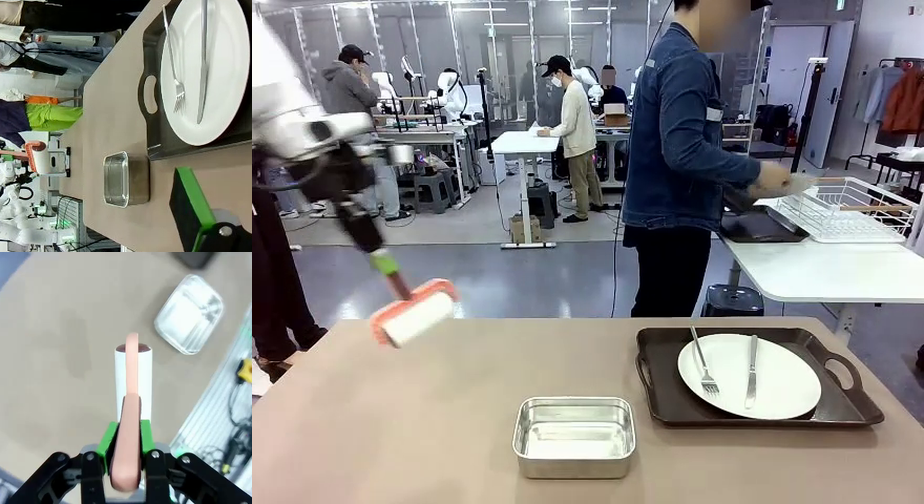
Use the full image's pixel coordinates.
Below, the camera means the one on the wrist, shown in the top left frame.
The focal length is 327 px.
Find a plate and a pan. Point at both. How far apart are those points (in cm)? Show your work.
Plate: at (221, 63), depth ≈ 44.9 cm
Pan: at (114, 178), depth ≈ 84.1 cm
Offset in the image plane ≈ 29.9 cm
Depth offset = 84.1 - 44.9 = 39.2 cm
Total distance = sqrt(offset in the image plane^2 + depth offset^2) = sqrt(29.9^2 + 39.2^2) = 49.3 cm
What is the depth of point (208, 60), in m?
0.49
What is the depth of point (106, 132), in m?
1.06
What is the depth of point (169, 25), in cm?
59.7
